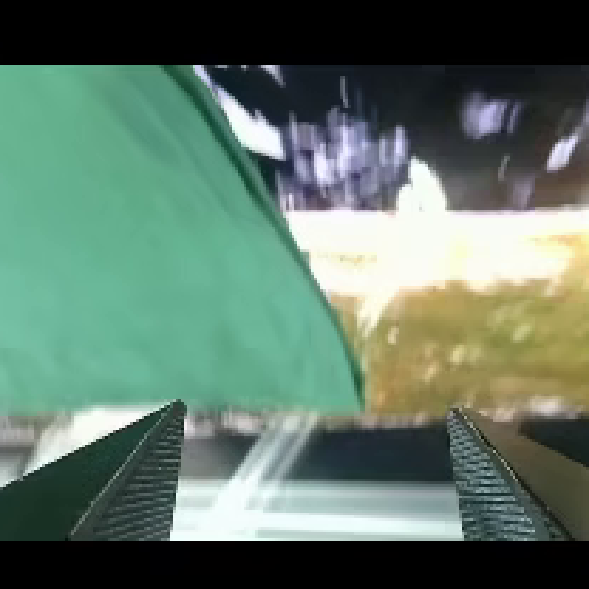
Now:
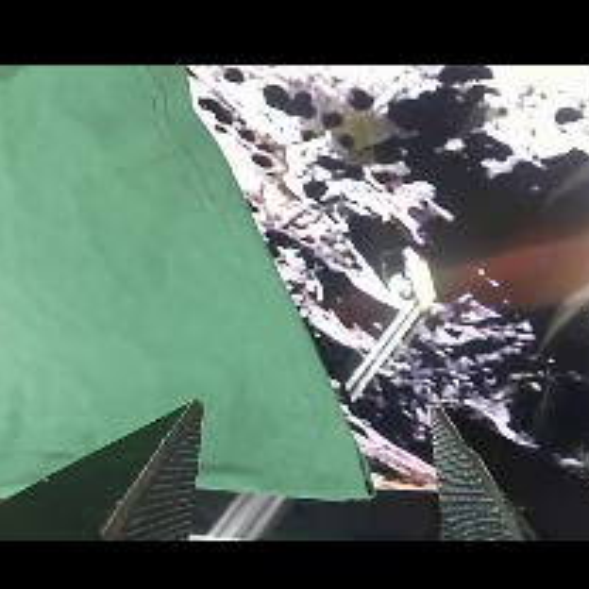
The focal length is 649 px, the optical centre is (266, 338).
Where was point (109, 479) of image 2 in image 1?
on the gripper
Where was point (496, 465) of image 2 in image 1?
on the gripper
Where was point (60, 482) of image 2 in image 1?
on the gripper
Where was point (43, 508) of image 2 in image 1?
on the gripper
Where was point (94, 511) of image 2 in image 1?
on the gripper
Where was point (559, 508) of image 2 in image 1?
on the gripper
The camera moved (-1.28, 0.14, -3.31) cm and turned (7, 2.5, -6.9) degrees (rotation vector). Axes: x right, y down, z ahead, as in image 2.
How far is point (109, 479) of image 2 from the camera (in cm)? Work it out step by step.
Same point in image 1: it moves with the camera, so can't triangulate
Estimated depth ~ 13.3 cm
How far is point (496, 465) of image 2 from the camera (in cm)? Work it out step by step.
Same point in image 1: it moves with the camera, so can't triangulate
Estimated depth ~ 14.6 cm
